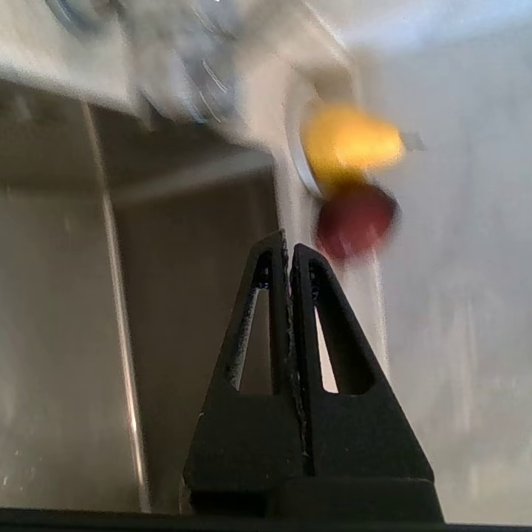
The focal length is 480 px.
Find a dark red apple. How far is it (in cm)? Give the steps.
Position in the image: (359, 213)
Edges: (330, 197), (378, 244)
Size in pixels = sqrt((378 - 330)**2 + (244 - 197)**2) = 67 px
Physical size ~ 6.7 cm
Depth = focal length * physical size / size in pixels = 480 * 6.7 / 67 = 48.0 cm
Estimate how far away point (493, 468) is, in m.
0.52
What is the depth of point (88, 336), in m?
0.53
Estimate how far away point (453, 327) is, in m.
0.53
